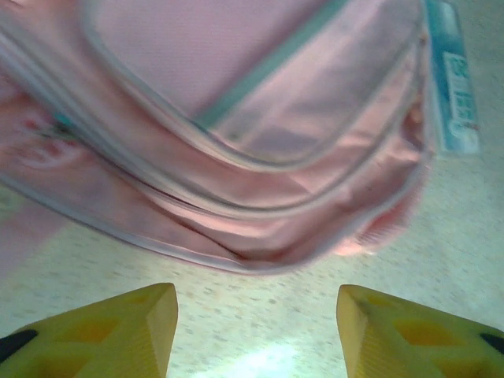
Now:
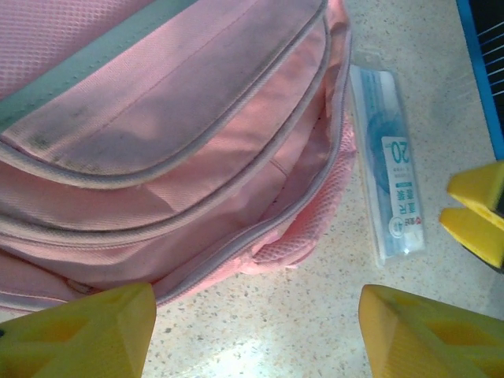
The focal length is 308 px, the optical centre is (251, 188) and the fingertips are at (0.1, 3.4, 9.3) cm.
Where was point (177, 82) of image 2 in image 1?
[317, 90]
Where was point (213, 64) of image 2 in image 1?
[339, 76]
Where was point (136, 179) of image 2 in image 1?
[293, 166]
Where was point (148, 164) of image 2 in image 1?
[303, 154]
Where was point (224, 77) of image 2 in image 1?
[349, 85]
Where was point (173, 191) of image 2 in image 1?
[310, 177]
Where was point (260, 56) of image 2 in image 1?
[375, 66]
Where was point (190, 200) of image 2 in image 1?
[320, 185]
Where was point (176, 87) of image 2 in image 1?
[316, 94]
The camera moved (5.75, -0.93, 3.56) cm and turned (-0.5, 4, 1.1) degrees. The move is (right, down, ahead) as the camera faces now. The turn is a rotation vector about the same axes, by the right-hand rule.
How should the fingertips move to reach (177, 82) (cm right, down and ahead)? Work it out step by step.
In image 1: (317, 90)
Lens distortion: small
Without the rotation = (317, 90) rotated by (0.5, -4, -1.1) degrees = (293, 87)
Disparity in x = 293 − 177 = 116 px
Pixels from centre = 293 − 251 = 42 px
Depth = (focal length × move right − pixels from centre × move ahead) ÷ disparity = (308 × 5.75 − 42 × 3.56) ÷ 116 = (1771 − 149.52) ÷ 116 = 1621.48 ÷ 116 = 14.0 cm
Right of the camera = (x − centre x) × depth ÷ focal length = (177 − 251) × 14.0 ÷ 308 = -3.4 cm
Down from the camera = (y − centre y) × depth ÷ focal length = (82 − 188) × 14.0 ÷ 308 = -4.8 cm
From the fingertips = (right, down, depth) − fingertips = (-3.4, -4.8, 14.0) − (0.1, 3.4, 9.3) = (-3.5, -8.2, 4.7) cm
Would closing now pinch that exact spot? no
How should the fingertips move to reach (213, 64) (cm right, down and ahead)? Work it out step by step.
In image 1: (339, 76)
Lens distortion: small
Without the rotation = (339, 76) rotated by (0.5, -4, -1.1) degrees = (314, 73)
Disparity in x = 314 − 213 = 101 px
Pixels from centre = 314 − 251 = 63 px
Depth = (focal length × move right − pixels from centre × move ahead) ÷ disparity = (308 × 5.75 − 63 × 3.56) ÷ 101 = (1771 − 224.28) ÷ 101 = 1546.72 ÷ 101 = 15.3 cm
Right of the camera = (x − centre x) × depth ÷ focal length = (213 − 251) × 15.3 ÷ 308 = -1.9 cm
Down from the camera = (y − centre y) × depth ÷ focal length = (64 − 188) × 15.3 ÷ 308 = -6.2 cm
From the fingertips = (right, down, depth) − fingertips = (-1.9, -6.2, 15.3) − (0.1, 3.4, 9.3) = (-2.0, -9.6, 6.0) cm
Would closing now pinch that exact spot? no
